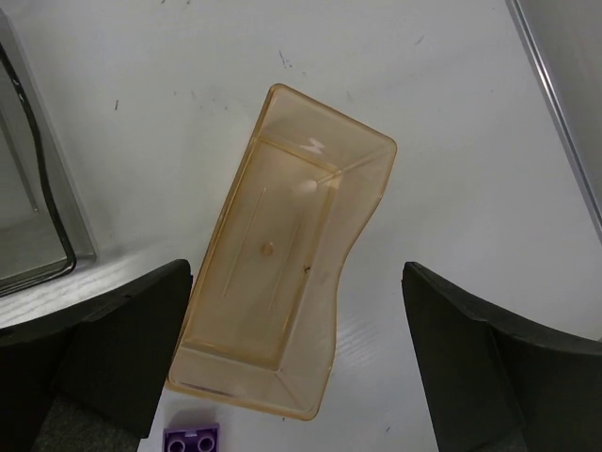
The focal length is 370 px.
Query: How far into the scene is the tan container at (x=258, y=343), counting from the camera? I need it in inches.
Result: Its depth is about 9.6 in.
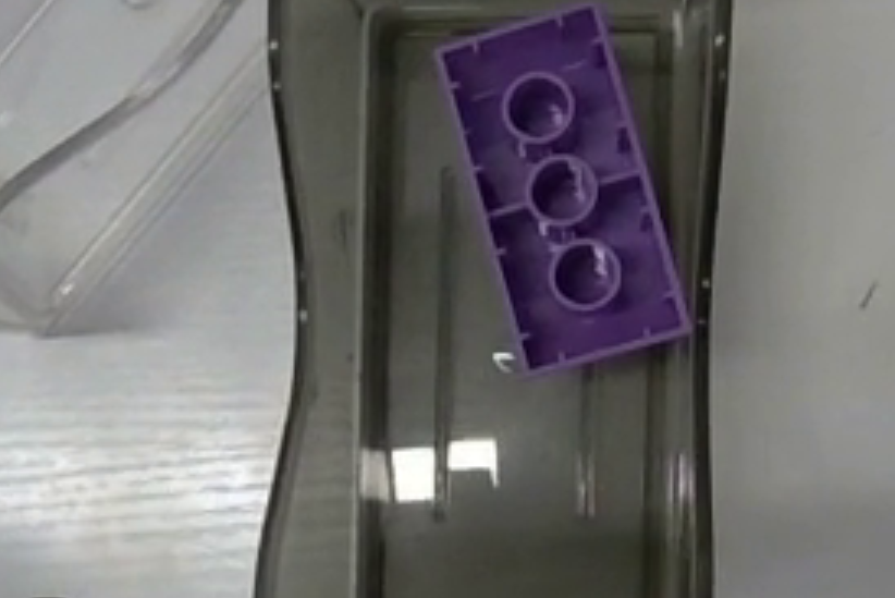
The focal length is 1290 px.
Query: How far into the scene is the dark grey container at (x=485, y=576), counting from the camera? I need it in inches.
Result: Its depth is about 11.2 in.
